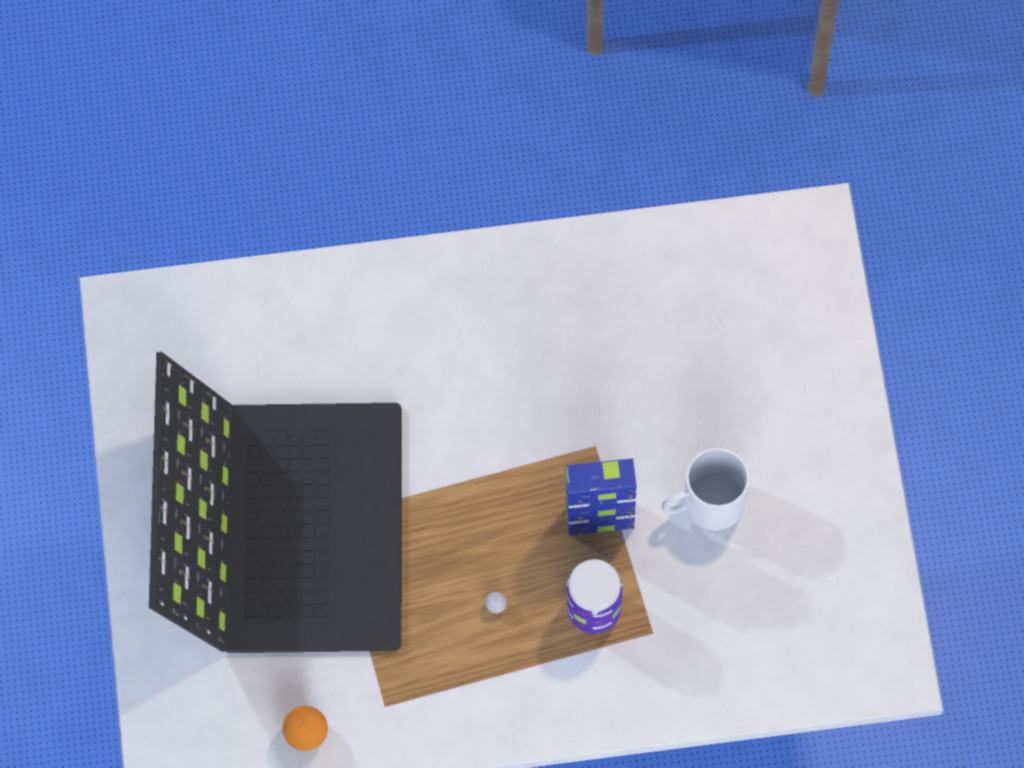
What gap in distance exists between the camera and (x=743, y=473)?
458.6cm

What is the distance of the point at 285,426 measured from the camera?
4682 millimetres

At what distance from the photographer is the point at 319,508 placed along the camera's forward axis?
4.638 meters

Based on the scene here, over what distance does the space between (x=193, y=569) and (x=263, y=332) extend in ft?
1.329

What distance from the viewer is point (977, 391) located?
5.523 metres

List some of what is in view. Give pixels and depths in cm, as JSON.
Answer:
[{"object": "jar", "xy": [594, 596], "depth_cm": 448.4}, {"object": "box", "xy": [600, 496], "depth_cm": 449.2}]

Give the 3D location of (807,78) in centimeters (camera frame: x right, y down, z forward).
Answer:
(49.7, -51.4, 572.8)

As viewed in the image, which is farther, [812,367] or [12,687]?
[12,687]

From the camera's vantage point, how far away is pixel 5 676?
5.376 meters

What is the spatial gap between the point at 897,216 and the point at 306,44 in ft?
3.406

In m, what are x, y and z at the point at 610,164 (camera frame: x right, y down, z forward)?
(0.164, -0.366, 5.677)

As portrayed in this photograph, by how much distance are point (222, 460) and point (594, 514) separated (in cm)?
51.6

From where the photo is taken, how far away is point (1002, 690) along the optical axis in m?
5.343

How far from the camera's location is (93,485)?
548.8 cm

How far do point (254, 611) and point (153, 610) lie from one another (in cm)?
22.6

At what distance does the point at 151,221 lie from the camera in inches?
222.52

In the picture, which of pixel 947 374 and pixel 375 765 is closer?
pixel 375 765
